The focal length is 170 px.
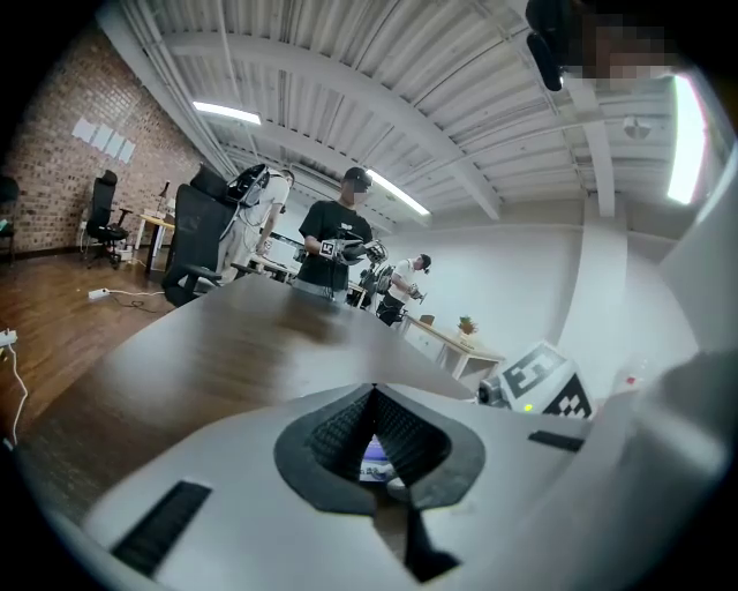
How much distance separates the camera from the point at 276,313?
0.49 m

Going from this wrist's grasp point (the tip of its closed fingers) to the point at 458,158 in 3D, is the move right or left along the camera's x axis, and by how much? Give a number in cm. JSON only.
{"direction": "right", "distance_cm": 95.9}

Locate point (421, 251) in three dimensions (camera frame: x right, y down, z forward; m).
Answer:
(1.142, -0.979, 3.683)

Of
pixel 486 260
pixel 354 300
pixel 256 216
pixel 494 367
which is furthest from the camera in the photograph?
pixel 354 300

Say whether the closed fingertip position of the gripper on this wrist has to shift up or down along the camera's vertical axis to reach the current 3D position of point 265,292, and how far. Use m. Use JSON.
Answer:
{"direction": "up", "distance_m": 0.065}

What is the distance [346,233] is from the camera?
3.458 feet

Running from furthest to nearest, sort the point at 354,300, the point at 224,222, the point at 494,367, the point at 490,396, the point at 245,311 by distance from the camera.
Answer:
the point at 354,300 > the point at 494,367 > the point at 224,222 > the point at 245,311 > the point at 490,396

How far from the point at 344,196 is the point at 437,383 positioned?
3.676ft

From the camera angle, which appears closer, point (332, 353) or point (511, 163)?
point (332, 353)

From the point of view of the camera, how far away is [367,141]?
2159 millimetres

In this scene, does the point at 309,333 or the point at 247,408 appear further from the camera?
the point at 309,333

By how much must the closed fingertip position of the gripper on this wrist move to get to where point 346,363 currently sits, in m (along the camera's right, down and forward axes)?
(-0.062, 0.105, 0.280)

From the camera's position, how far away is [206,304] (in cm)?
32.8

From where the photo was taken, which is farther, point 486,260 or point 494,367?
point 486,260

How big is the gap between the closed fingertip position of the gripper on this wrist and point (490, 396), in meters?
0.14

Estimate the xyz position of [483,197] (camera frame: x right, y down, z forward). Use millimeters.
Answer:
(1577, -1350, 1970)

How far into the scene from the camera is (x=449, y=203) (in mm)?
2951

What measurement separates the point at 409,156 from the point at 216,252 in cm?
273.9

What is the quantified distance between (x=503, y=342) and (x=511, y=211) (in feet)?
6.35

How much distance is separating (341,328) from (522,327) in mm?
2313

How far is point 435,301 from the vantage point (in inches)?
120.34

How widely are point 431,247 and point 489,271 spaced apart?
1.40 metres

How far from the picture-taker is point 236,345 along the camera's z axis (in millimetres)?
263

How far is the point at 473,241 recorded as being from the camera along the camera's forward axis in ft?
8.56

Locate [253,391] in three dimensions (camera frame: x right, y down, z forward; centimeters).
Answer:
(-15.8, 13.2, 19.3)

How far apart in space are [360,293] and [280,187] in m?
2.92

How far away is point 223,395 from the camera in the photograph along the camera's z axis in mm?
160
